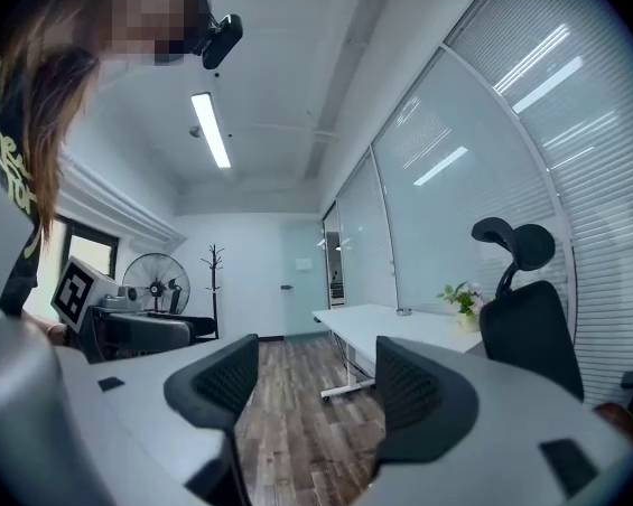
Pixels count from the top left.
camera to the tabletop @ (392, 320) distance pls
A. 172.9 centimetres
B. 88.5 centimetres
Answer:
B
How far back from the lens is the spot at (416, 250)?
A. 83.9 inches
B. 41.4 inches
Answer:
B
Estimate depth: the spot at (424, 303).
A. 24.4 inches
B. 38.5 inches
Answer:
B
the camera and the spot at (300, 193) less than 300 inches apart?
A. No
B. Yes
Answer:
B
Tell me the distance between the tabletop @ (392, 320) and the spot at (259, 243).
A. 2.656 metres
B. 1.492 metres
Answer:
A
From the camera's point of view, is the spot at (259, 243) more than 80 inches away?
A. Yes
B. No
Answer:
A
